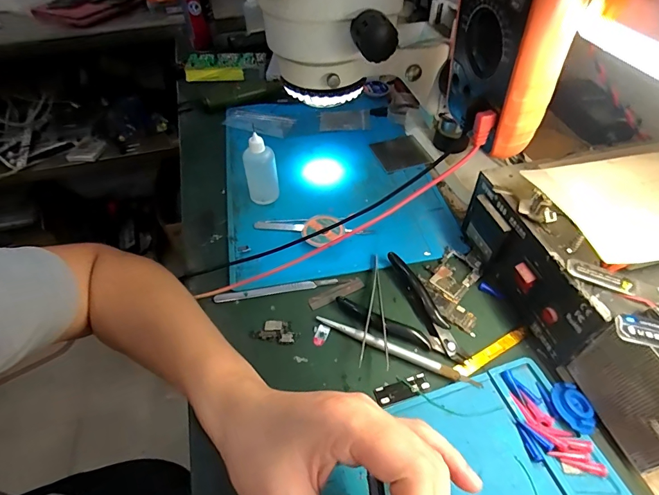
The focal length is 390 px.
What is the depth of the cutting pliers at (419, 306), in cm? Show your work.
Edge pixels: (337, 302), (461, 362)
True size across the view ≈ 12.4 cm
Apparent size = sqrt((461 - 337)^2 + (362 - 302)^2) = 138 px
Depth = focal length * true size / apparent size = 390 * 12.4 / 138 = 35.0 cm
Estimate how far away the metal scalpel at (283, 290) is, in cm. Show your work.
Edge pixels: (213, 299), (338, 280)
True size across the view ≈ 12.4 cm
Apparent size = sqrt((338 - 213)^2 + (299 - 280)^2) = 126 px
Depth = focal length * true size / apparent size = 390 * 12.4 / 126 = 38.4 cm
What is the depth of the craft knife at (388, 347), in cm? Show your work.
Edge pixels: (315, 316), (481, 386)
True size across the view ≈ 15.3 cm
Apparent size = sqrt((481 - 315)^2 + (386 - 316)^2) = 180 px
Depth = focal length * true size / apparent size = 390 * 15.3 / 180 = 33.1 cm
